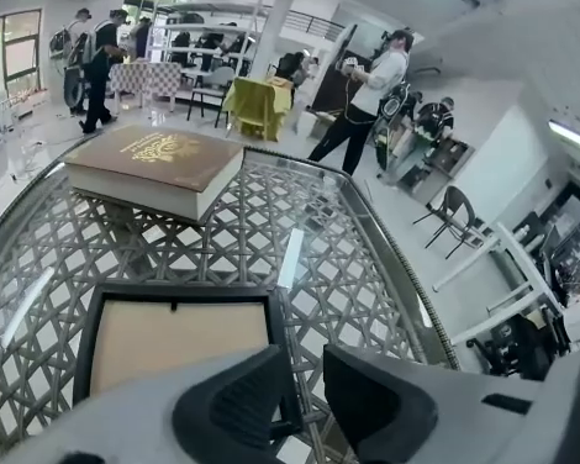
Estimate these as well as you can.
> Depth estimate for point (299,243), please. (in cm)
24.4 cm
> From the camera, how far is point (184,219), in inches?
7.7 in
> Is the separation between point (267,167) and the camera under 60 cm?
Yes
